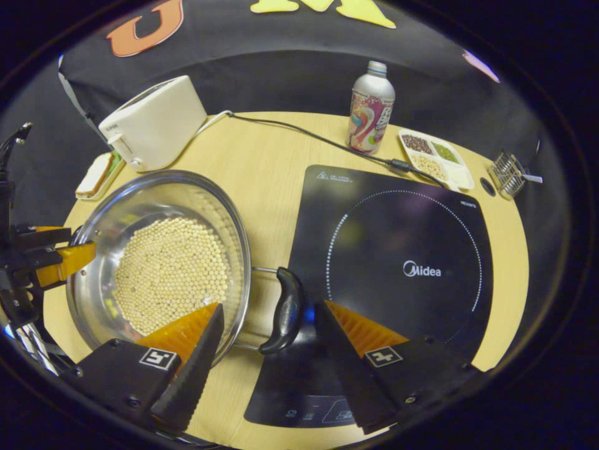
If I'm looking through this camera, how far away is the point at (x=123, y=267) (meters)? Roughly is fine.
about 0.19 meters

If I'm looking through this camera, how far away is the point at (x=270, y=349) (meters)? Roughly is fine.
about 0.12 meters

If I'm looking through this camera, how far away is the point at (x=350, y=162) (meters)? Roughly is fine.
about 0.33 meters

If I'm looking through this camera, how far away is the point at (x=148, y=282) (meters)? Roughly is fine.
about 0.19 meters

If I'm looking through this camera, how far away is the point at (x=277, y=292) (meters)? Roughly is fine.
about 0.21 meters

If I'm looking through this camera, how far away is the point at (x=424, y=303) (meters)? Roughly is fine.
about 0.16 meters

